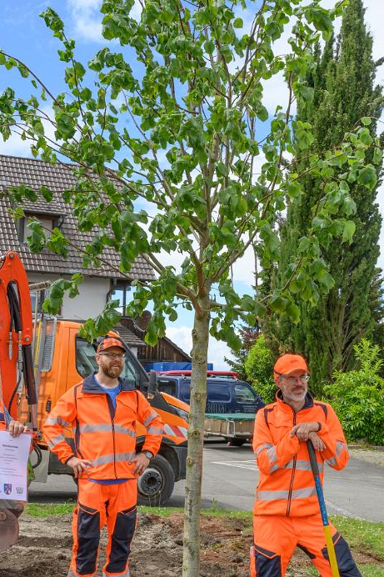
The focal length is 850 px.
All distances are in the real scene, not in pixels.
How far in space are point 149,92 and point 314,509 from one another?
2.51 metres

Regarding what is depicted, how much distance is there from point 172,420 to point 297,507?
22.7ft

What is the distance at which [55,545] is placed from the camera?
326 inches

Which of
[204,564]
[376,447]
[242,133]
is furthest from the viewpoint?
[376,447]

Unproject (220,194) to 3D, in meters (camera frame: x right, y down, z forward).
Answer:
(0.13, -0.44, 4.00)

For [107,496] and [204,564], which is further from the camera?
[204,564]

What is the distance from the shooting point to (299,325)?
2778 centimetres

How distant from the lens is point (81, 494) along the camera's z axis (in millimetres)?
6111

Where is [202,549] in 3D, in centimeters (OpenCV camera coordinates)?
(11, 260, 839)

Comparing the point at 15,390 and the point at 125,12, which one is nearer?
the point at 125,12

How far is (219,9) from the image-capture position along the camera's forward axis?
4.16 meters

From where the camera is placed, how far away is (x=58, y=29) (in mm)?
4914

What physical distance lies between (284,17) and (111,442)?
3216 millimetres

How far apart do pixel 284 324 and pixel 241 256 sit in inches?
932

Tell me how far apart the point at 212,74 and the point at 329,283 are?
120 cm

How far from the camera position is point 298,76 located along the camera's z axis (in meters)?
4.53

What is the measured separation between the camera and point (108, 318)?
4.32m

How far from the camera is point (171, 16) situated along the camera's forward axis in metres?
4.28

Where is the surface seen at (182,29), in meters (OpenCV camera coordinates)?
(-0.05, -1.37, 4.50)

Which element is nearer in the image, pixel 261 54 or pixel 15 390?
pixel 261 54

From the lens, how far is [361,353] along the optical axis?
86.7 ft

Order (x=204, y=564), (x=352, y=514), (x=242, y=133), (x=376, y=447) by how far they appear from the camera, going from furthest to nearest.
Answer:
(x=376, y=447)
(x=352, y=514)
(x=204, y=564)
(x=242, y=133)

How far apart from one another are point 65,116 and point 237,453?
18.2m
